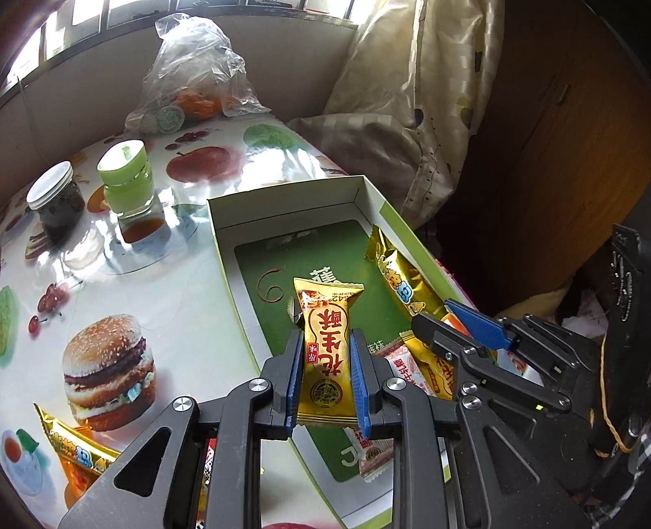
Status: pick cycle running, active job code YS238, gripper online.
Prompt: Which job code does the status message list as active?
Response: YS238

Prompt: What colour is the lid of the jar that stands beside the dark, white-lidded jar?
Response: The lid is light green.

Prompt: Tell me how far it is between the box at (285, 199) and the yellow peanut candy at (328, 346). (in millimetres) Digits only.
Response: 142

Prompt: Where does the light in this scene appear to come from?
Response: Daylight comes in through the windows at the top left.

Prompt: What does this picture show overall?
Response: A black robotic gripper holds a yellow snack packet over an open box on a table with a food-patterned cover, with jars and a plastic bag nearby.

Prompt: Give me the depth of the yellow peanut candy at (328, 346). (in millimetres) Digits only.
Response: 111

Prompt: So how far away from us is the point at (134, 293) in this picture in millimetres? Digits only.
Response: 155

